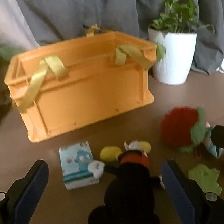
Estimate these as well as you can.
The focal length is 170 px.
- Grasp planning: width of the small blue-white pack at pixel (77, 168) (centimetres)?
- approx. 4.7 cm
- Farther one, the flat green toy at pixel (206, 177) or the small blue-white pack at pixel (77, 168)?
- the small blue-white pack
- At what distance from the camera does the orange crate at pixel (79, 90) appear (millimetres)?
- approx. 309 mm
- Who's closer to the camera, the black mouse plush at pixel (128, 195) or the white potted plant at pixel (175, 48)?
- the black mouse plush
